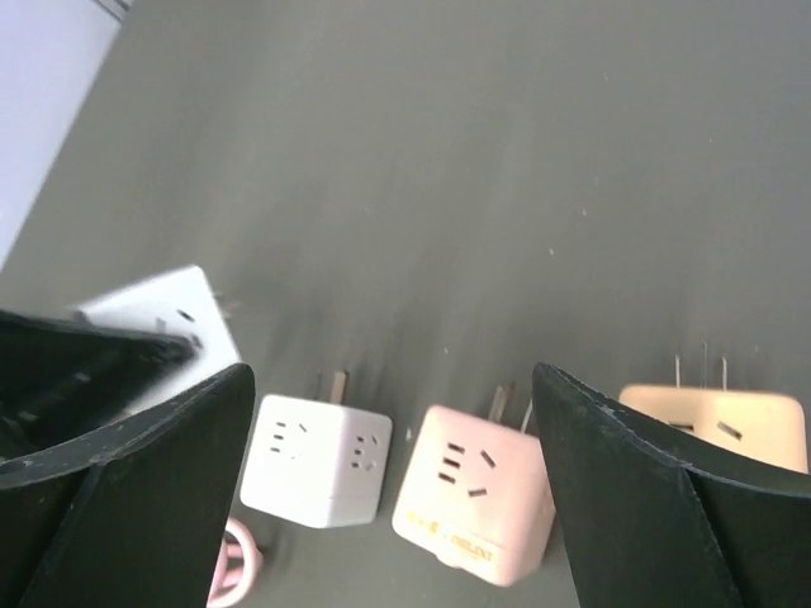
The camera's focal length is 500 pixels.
Query: Turned a quarter turn clockwise, would the pink adapter located at <475, 500> sit above the white plug adapter located at <317, 459> in the picture?
Result: no
Query: Horizontally in the camera view, the space between the pink adapter located at <475, 500> and the white plug adapter located at <317, 459> lies on which side of the white plug adapter located at <317, 459>, left or right?
Result: right
